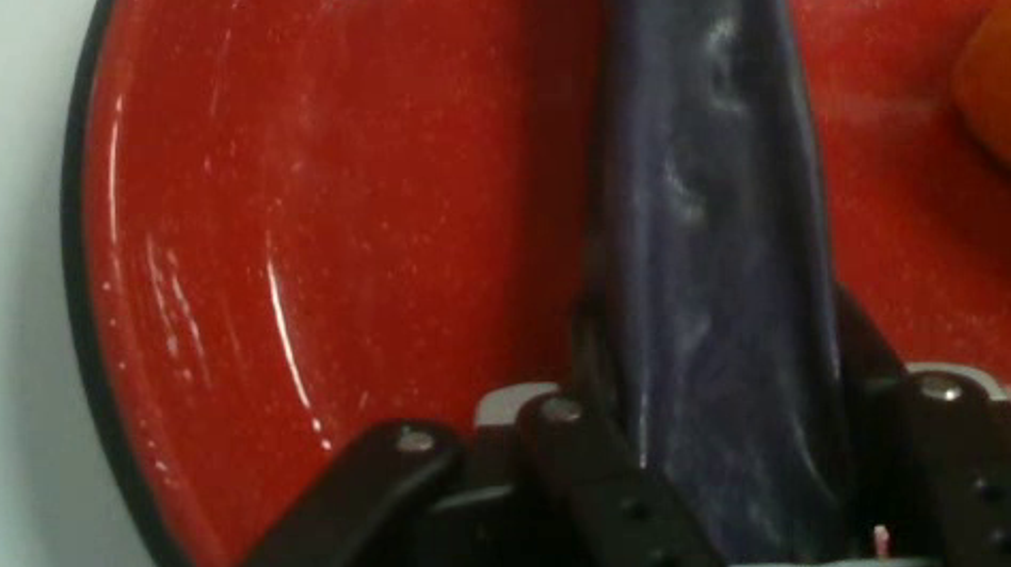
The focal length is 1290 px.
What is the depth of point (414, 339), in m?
0.213
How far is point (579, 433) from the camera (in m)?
0.130
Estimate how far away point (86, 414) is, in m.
0.205
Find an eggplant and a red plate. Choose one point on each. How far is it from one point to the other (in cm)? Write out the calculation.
Eggplant: at (709, 146), depth ≈ 19.1 cm
Red plate: at (301, 209), depth ≈ 22.2 cm
Offset across the image ≈ 6.5 cm
Depth offset = 22.2 - 19.1 = 3.1 cm
Distance = sqrt(offset across the image^2 + depth offset^2) = sqrt(6.5^2 + 3.1^2) = 7.2 cm
